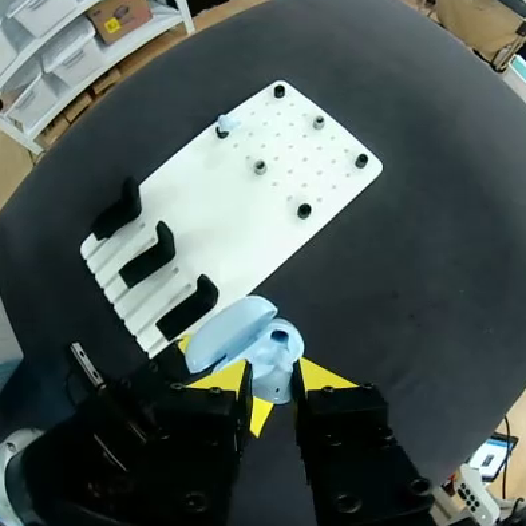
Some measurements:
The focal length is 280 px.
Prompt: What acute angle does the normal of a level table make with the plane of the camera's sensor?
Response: Approx. 81°

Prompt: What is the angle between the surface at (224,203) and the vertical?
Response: Approx. 89°

